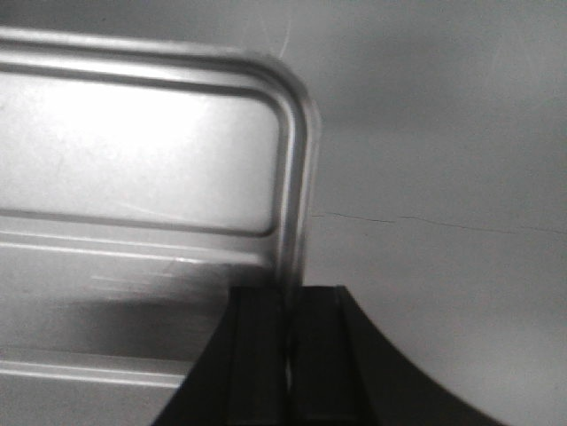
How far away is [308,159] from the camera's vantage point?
10.8 centimetres

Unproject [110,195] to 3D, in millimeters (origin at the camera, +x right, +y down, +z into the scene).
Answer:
(-45, -1, 114)

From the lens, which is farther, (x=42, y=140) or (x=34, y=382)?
(x=34, y=382)

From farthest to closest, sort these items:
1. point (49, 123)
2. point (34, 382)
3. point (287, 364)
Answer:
point (34, 382), point (49, 123), point (287, 364)

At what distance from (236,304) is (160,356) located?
1.66 inches

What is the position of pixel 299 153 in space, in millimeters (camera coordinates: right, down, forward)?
(5, -11, 109)

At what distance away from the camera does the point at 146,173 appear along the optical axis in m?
0.11

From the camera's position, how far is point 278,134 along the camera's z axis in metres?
0.11

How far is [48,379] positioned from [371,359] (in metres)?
0.11

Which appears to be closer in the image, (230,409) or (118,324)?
(230,409)

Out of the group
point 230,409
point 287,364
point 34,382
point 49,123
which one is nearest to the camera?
point 230,409

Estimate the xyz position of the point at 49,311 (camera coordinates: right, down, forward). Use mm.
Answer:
(-67, 33, 125)

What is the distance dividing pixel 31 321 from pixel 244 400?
8.5 cm

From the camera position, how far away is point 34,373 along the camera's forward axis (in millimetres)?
138

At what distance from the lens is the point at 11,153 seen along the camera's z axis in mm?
112

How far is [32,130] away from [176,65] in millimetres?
42

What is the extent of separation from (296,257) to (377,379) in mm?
43

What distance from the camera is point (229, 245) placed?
116 mm

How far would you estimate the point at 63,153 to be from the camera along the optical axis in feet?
0.37

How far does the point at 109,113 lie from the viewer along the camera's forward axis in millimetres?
109

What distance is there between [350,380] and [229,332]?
2.8 centimetres

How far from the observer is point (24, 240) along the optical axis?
11.8cm
